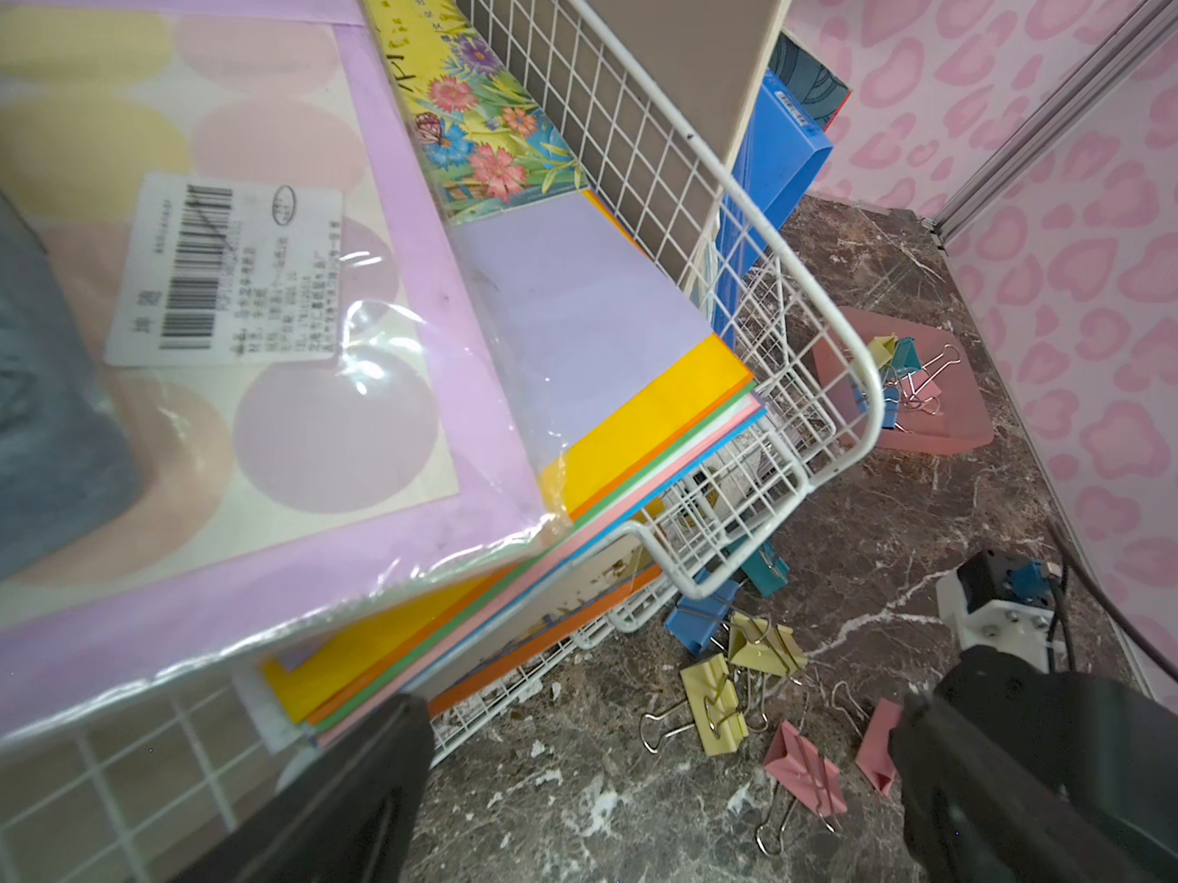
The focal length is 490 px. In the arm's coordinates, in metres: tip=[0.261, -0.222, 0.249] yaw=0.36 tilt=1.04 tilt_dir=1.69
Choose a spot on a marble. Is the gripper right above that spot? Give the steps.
Marble: pixel (549, 801)
Spot straight below the gripper: (510, 739)
Offset right in the image: about 0.025 m
Offset up in the image: about -0.029 m
Image right, in the arm's axes = (cos(yaw), sin(yaw)) = (cos(0.36), sin(0.36)) = (0.936, 0.352)
Image up, in the arm's axes = (-sin(yaw), cos(yaw)) = (-0.352, 0.936)
Move = offset right * image right + offset up * image up = 0.025 * (0.936, 0.352) + (-0.029) * (-0.352, 0.936) = (0.034, -0.018) m
Goal = tip + move = (0.261, -0.222) + (0.034, -0.018) = (0.295, -0.240) m
Length of the move = sqrt(0.034^2 + (-0.018)^2) = 0.038 m
Lined up (within 0.02 m)? 0.038 >= 0.02, so no
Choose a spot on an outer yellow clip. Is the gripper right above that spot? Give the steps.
Outer yellow clip: pixel (706, 682)
Spot straight below the gripper: (510, 739)
Offset right in the image: about 0.116 m
Offset up in the image: about 0.030 m
Image right, in the arm's axes = (cos(yaw), sin(yaw)) = (cos(0.36), sin(0.36)) = (0.936, 0.352)
Image up, in the arm's axes = (-sin(yaw), cos(yaw)) = (-0.352, 0.936)
Move = offset right * image right + offset up * image up = 0.116 * (0.936, 0.352) + 0.030 * (-0.352, 0.936) = (0.098, 0.069) m
Goal = tip + move = (0.261, -0.222) + (0.098, 0.069) = (0.359, -0.153) m
Length of the move = sqrt(0.098^2 + 0.069^2) = 0.120 m
Lined up (within 0.02 m)? 0.120 >= 0.02, so no
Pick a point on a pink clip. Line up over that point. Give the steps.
Pink clip: pixel (794, 759)
Spot straight below the gripper: (510, 739)
Offset right in the image: about 0.179 m
Offset up in the image: about -0.011 m
Image right, in the arm's axes = (cos(yaw), sin(yaw)) = (cos(0.36), sin(0.36)) = (0.936, 0.352)
Image up, in the arm's axes = (-sin(yaw), cos(yaw)) = (-0.352, 0.936)
Move = offset right * image right + offset up * image up = 0.179 * (0.936, 0.352) + (-0.011) * (-0.352, 0.936) = (0.171, 0.053) m
Goal = tip + move = (0.261, -0.222) + (0.171, 0.053) = (0.432, -0.169) m
Length of the move = sqrt(0.171^2 + 0.053^2) = 0.179 m
Already lined up (within 0.02 m)? 0.179 >= 0.02, so no
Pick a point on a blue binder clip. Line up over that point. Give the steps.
Blue binder clip: pixel (696, 630)
Spot straight below the gripper: (510, 739)
Offset right in the image: about 0.111 m
Offset up in the image: about 0.061 m
Image right, in the arm's axes = (cos(yaw), sin(yaw)) = (cos(0.36), sin(0.36)) = (0.936, 0.352)
Image up, in the arm's axes = (-sin(yaw), cos(yaw)) = (-0.352, 0.936)
Move = offset right * image right + offset up * image up = 0.111 * (0.936, 0.352) + 0.061 * (-0.352, 0.936) = (0.082, 0.096) m
Goal = tip + move = (0.261, -0.222) + (0.082, 0.096) = (0.343, -0.126) m
Length of the move = sqrt(0.082^2 + 0.096^2) = 0.126 m
Already lined up (within 0.02 m)? 0.126 >= 0.02, so no
